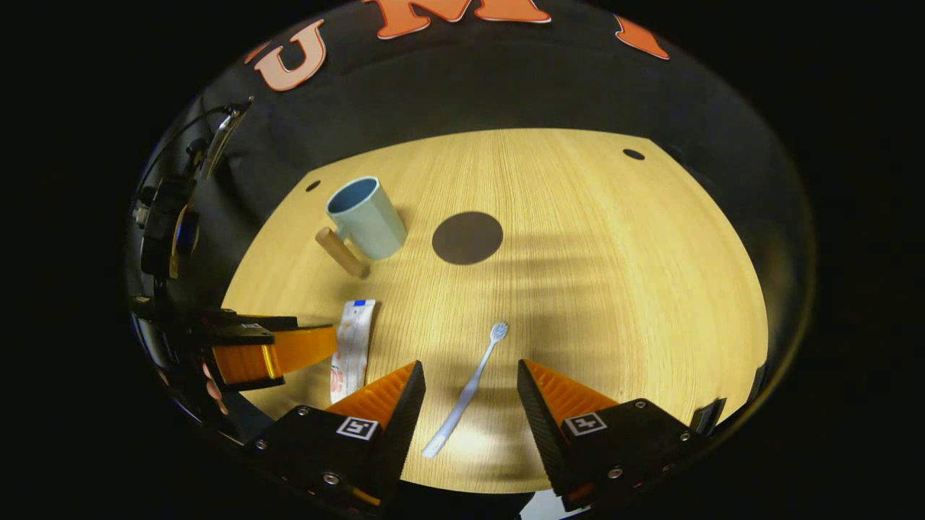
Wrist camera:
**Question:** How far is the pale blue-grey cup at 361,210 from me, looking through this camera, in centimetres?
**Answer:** about 22.0 cm

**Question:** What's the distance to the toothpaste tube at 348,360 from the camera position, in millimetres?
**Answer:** about 198 mm

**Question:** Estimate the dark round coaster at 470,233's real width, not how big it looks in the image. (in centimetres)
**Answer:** about 8.6 cm

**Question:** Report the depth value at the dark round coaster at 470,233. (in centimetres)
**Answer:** about 28.1 cm

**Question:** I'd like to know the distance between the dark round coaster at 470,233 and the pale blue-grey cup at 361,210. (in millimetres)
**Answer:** about 133 mm

